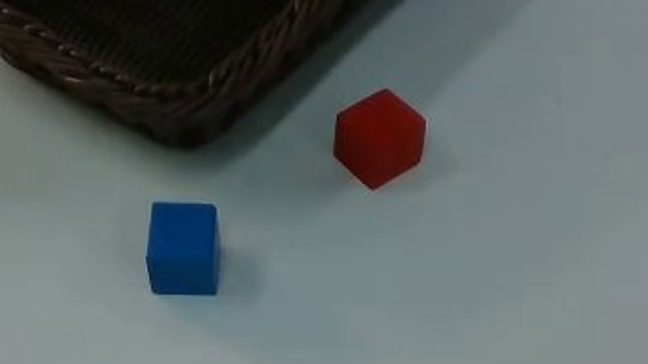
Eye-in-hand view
<question>Find the true width of the small blue block at (182, 246). Answer in centimetres. Number only.</question>
<answer>3.0</answer>
<question>Measure the width of the red block at (377, 137) from the image. Answer in centimetres. Number only.</question>
<answer>4.1</answer>
<question>At what distance from the camera does the basket appear? Answer in centimetres. Number only.</question>
<answer>49.4</answer>
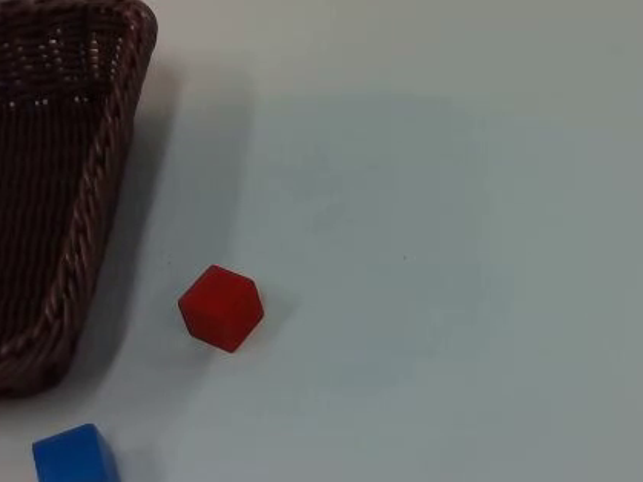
<question>Find the true width of the small red cube at (223, 309). Answer in centimetres. Number only.</question>
<answer>3.9</answer>
<question>At what distance from the camera does the basket appear? Answer in centimetres. Number only.</question>
<answer>48.9</answer>
